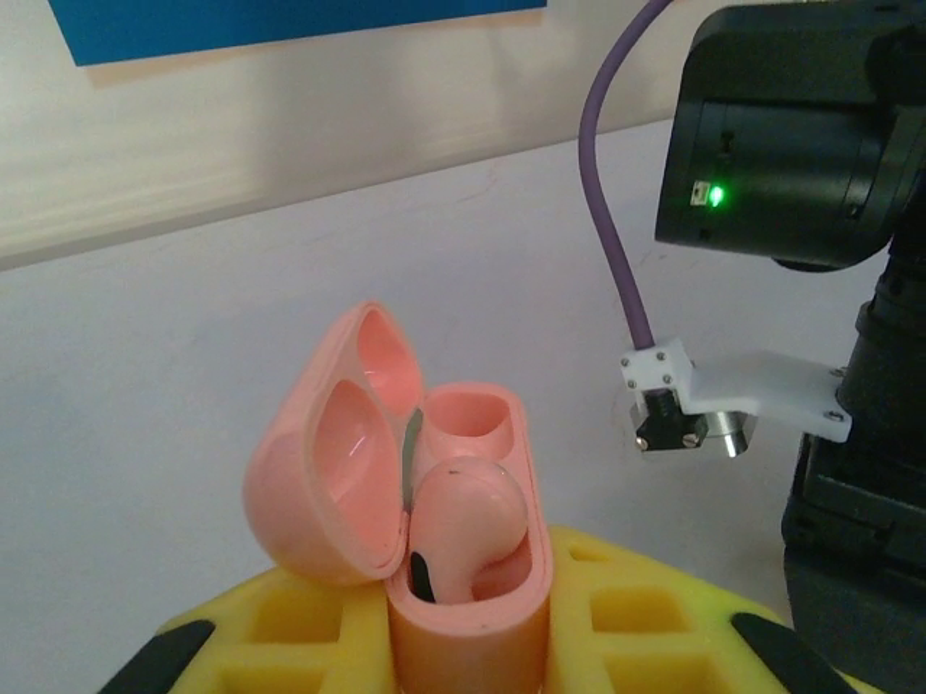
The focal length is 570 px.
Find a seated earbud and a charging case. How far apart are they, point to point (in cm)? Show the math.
Seated earbud: pixel (466, 518), depth ≈ 6.8 cm
Charging case: pixel (470, 642), depth ≈ 6.3 cm
Difference across the image ≈ 1.2 cm
Depth difference = 6.8 - 6.3 = 0.5 cm
Distance = √(difference across the image² + depth difference²) = √(1.2² + 0.5²) = 1.3 cm
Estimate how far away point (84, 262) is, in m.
0.449
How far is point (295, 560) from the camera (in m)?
0.061
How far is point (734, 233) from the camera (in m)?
0.168
